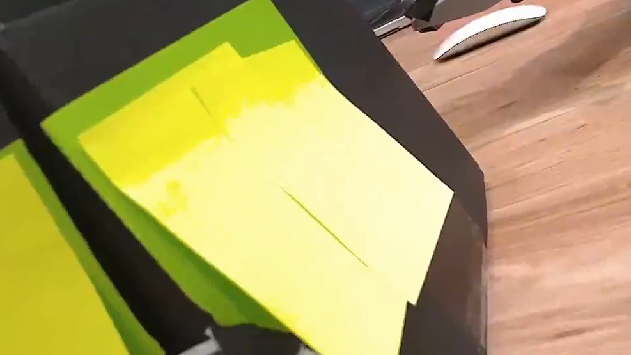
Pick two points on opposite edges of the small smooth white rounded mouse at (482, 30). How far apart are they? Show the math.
Physical size: about 10.3 cm
Opposite edges: (436, 49), (541, 6)
Apparent size = sqrt((541 - 436)^2 + (49 - 6)^2) = 113 px
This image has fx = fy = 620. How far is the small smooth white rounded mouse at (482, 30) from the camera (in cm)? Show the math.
Distance from the camera = focal length * physical size / apparent size = 620 * 10.3 / 113 = 56.5 cm
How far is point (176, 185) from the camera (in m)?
0.128
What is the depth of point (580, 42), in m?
0.443
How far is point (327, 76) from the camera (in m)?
0.228
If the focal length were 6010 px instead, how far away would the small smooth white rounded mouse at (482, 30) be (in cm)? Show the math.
Distance from the camera = focal length * physical size / apparent size = 6010 * 10.3 / 113 = 547.8 cm
